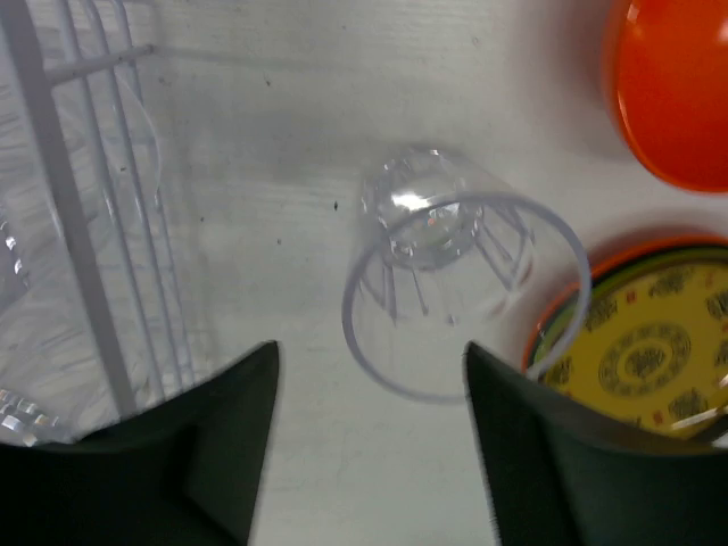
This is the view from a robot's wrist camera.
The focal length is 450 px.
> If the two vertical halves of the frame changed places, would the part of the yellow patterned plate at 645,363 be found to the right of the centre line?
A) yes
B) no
B) no
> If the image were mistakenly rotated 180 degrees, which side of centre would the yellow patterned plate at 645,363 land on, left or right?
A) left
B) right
A) left
